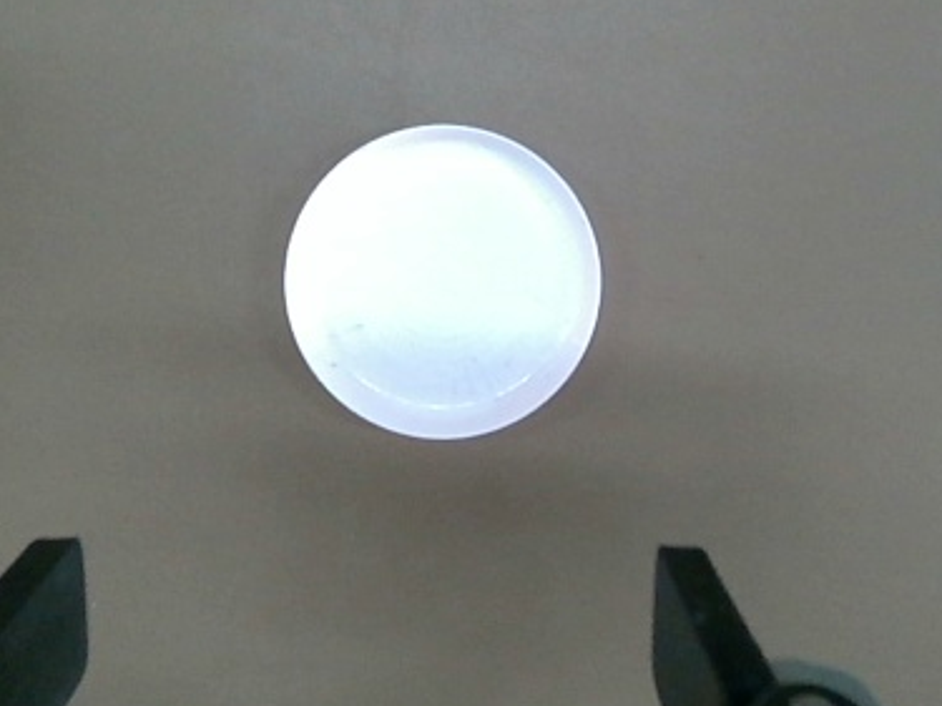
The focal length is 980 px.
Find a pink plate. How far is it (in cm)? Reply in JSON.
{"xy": [443, 285], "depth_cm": 57.9}
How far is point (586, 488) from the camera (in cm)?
59.2
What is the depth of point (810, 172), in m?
0.580
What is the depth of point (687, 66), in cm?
57.7
